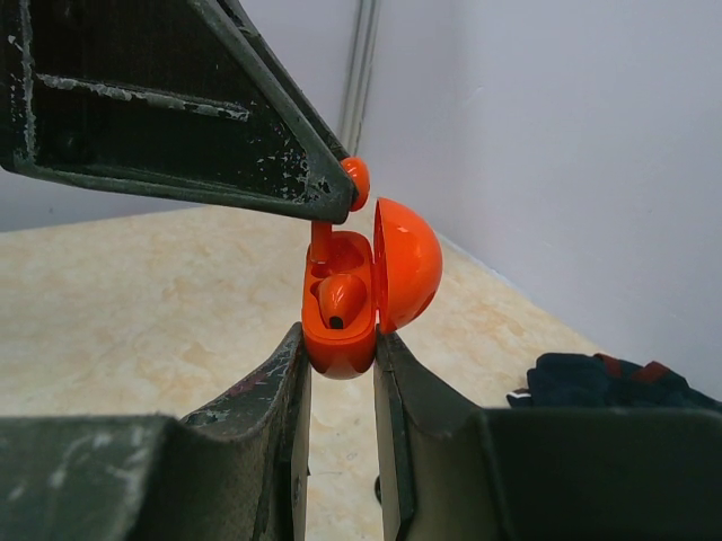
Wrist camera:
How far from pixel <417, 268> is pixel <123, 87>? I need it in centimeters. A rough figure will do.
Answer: Around 8 centimeters, point to point.
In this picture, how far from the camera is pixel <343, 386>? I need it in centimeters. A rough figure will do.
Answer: I'd estimate 45 centimeters.
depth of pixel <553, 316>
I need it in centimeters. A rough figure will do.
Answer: The depth is 64 centimeters.
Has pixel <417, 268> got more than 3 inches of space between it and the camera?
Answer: Yep.
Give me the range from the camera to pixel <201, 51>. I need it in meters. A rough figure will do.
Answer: Looks like 0.10 meters.
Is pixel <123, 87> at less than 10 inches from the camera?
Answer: Yep.
